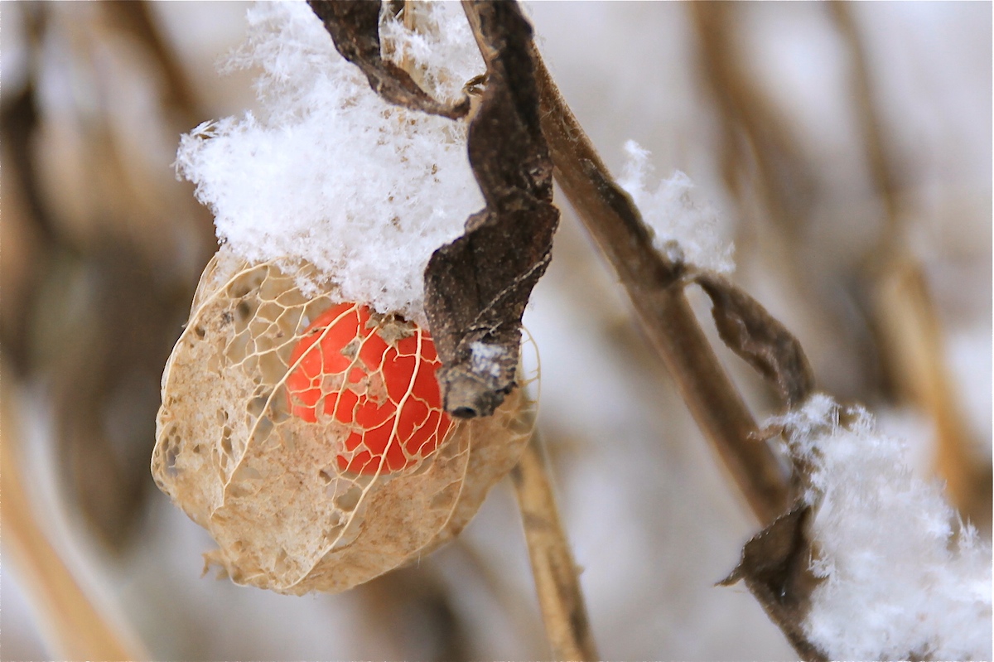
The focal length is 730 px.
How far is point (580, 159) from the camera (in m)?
0.058
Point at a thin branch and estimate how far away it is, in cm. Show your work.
Position in the image: (660, 305)
Edge pixels: (533, 50), (775, 516)
Size in pixels = sqrt((775 - 533)^2 + (516 - 50)^2) = 525 px
True size: about 5.0 cm
Distance = focal length * true size / size in pixels = 730 * 5.0 / 525 = 7.0 cm
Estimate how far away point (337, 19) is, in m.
0.045
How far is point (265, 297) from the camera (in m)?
0.064
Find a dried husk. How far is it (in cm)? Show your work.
Position in the image: (292, 454)
Edge pixels: (170, 359), (436, 547)
Size in pixels = sqrt((436 - 170)^2 + (547 - 359)^2) = 326 px
True size: about 2.9 cm
Distance = focal length * true size / size in pixels = 730 * 2.9 / 326 = 6.5 cm
